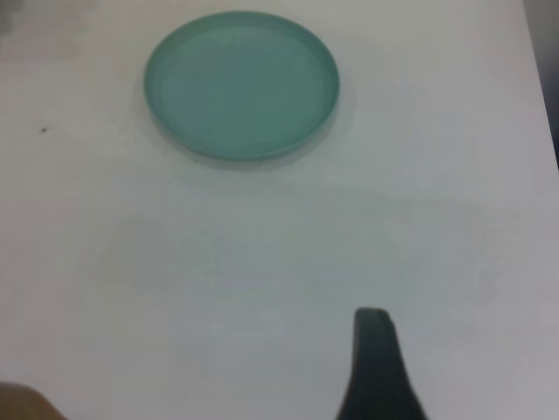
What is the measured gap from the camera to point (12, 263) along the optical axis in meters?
0.46

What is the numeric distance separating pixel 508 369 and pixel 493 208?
154mm

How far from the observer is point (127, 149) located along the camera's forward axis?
0.53 meters

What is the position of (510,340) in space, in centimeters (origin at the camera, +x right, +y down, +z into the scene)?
(19.5, 10.4, 44.4)

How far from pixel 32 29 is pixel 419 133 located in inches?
17.80

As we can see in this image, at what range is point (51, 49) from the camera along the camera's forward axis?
60.1 cm

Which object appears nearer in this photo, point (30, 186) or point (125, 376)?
point (125, 376)

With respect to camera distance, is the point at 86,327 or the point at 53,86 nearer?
the point at 86,327

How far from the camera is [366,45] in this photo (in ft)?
2.05

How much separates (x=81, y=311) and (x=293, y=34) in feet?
1.25

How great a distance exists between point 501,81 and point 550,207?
0.548ft

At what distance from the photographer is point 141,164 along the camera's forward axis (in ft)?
1.72

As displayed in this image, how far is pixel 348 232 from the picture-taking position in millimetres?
492

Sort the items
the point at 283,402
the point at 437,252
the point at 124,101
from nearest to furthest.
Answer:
1. the point at 283,402
2. the point at 437,252
3. the point at 124,101

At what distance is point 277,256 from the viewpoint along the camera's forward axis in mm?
476

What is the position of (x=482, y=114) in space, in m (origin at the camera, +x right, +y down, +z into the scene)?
(0.223, -0.108, 0.574)

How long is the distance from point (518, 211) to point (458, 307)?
12.4cm

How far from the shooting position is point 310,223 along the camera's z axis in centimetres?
49.5

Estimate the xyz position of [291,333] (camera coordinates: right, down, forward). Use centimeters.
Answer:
(1.4, 9.9, 43.9)

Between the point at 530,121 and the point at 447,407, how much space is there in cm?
32.6

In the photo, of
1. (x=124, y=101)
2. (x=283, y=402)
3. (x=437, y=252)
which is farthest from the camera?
(x=124, y=101)

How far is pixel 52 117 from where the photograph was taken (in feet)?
1.80

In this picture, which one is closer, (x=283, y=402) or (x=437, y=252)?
(x=283, y=402)
